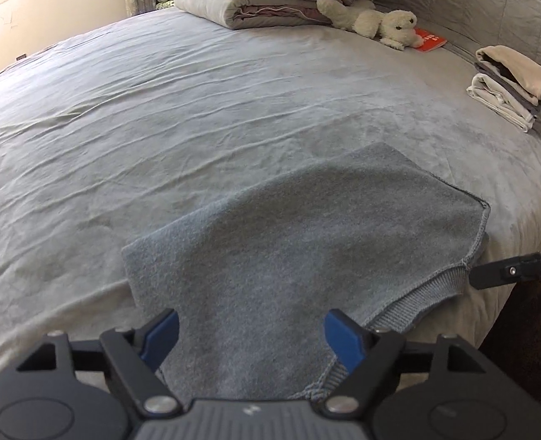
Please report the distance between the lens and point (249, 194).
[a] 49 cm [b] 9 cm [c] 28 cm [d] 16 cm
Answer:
[c] 28 cm
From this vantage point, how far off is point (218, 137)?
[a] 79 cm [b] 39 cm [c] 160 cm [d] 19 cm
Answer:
[b] 39 cm
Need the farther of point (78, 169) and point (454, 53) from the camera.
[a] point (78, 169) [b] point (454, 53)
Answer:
[b] point (454, 53)
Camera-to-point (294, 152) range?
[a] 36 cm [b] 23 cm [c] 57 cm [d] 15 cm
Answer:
[a] 36 cm
